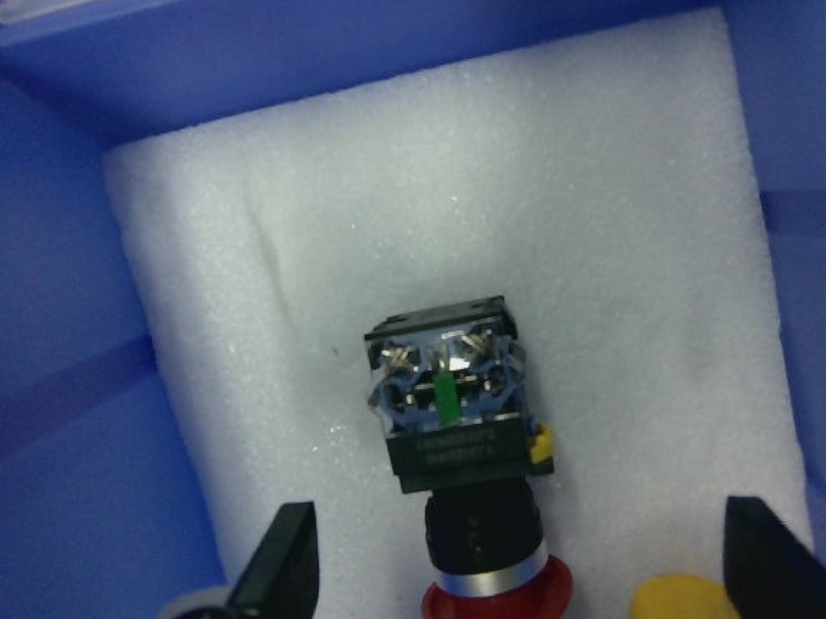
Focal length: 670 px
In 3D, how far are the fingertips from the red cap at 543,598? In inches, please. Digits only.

1

